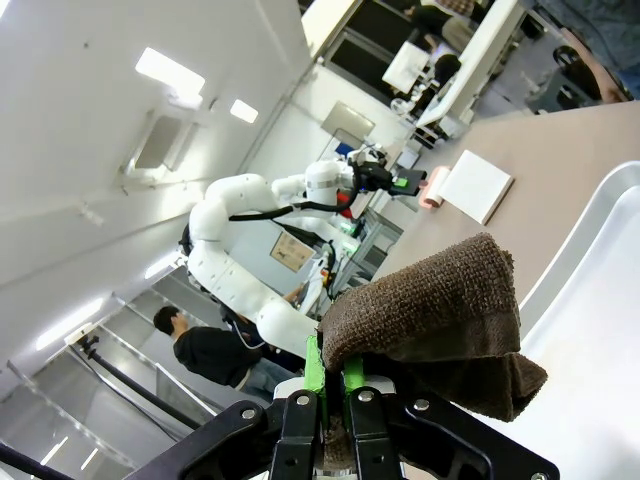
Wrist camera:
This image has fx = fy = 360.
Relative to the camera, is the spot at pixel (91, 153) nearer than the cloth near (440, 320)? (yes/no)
No

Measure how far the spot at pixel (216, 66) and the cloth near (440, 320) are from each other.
357.3 centimeters

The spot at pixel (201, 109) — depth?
334.6 centimeters

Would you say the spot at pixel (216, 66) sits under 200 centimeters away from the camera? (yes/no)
No

